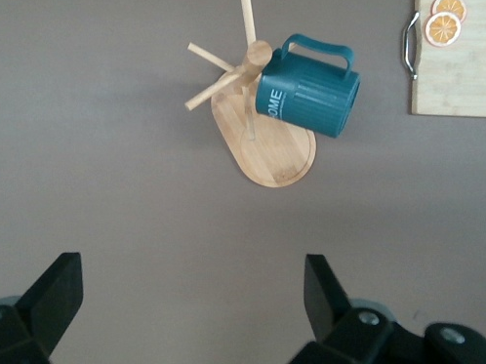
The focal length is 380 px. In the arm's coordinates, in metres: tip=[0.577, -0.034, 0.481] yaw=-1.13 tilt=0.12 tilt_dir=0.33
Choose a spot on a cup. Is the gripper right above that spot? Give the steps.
Cup: pixel (306, 96)
Spot straight below the gripper: (207, 180)
Gap right in the image ≈ 0.109 m
Gap up in the image ≈ 0.108 m
Image right, in the arm's axes = (cos(yaw), sin(yaw)) = (cos(-1.13), sin(-1.13)) = (0.427, -0.904)
Image up, in the arm's axes = (-sin(yaw), cos(yaw)) = (0.904, 0.427)
Move = gap right × image right + gap up × image up = 0.109 × (0.427, -0.904) + 0.108 × (0.904, 0.427) = (0.144, -0.052) m
Target = tip + move = (0.577, -0.034) + (0.144, -0.052) = (0.721, -0.086) m
Length of the move = √(0.144² + (-0.052)²) = 0.153 m
Lined up (within 0.02 m)? 0.153 ≥ 0.02, so no
